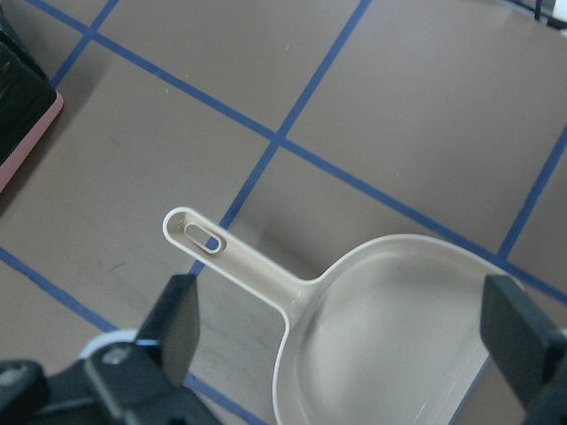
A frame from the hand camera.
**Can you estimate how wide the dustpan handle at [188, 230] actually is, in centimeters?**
3.4 cm

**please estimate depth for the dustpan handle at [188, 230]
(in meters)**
0.450 m

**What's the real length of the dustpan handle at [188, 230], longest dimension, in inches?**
5.9 in

